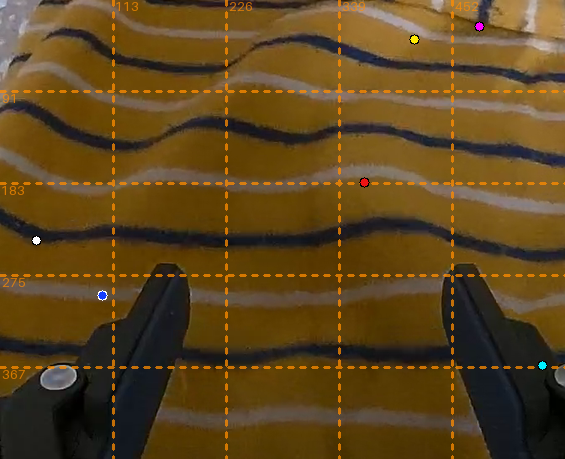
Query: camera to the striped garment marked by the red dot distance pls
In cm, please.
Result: 16.5
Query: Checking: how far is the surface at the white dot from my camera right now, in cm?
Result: 16.3
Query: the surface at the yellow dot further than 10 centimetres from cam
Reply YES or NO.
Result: YES
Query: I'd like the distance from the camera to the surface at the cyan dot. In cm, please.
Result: 8.0
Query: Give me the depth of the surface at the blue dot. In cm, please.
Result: 15.6
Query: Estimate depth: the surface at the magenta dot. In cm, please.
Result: 20.1
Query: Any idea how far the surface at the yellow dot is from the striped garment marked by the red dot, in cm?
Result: 7.8
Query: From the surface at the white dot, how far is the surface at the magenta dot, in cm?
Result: 19.8
